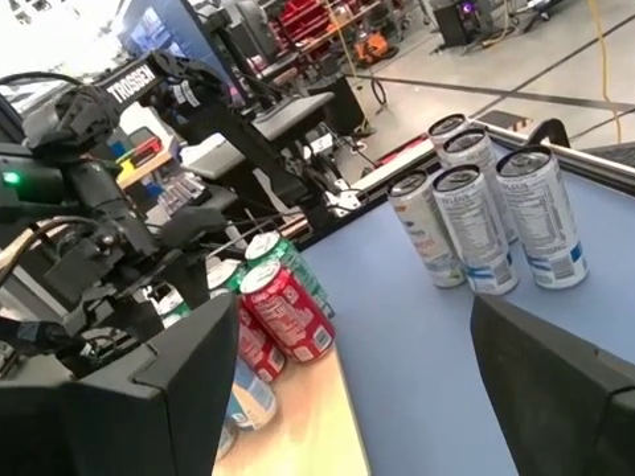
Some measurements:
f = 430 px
<question>If the picture were rotated 90 degrees to the right, would the blue can @ x=253, y=403 sit above or below the silver can @ x=412, y=192?</question>
<answer>above</answer>
<question>For someone standing across from the camera and looking straight back at it, is the blue can @ x=253, y=403 to the right or left of the silver can @ x=412, y=192?</question>
<answer>right</answer>
